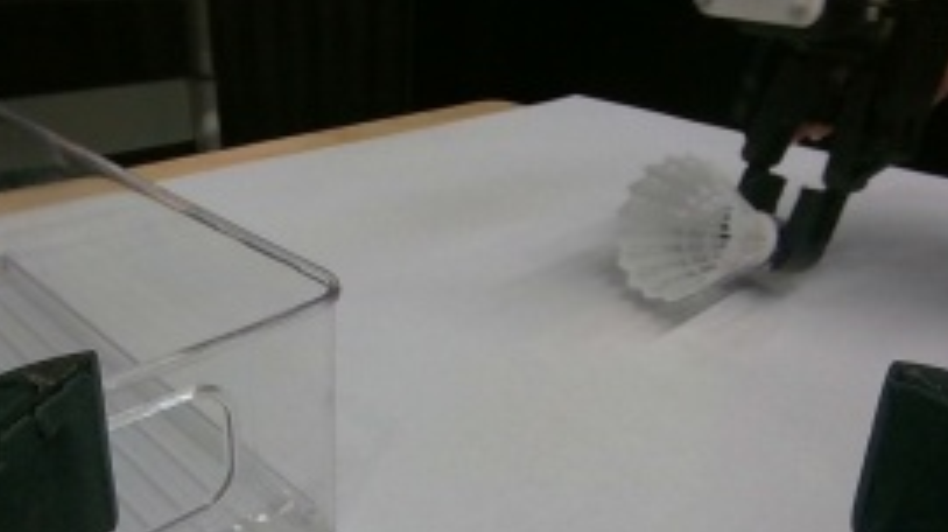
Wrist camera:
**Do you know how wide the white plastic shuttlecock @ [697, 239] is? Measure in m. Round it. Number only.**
0.06

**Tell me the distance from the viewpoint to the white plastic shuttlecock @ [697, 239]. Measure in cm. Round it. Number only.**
36

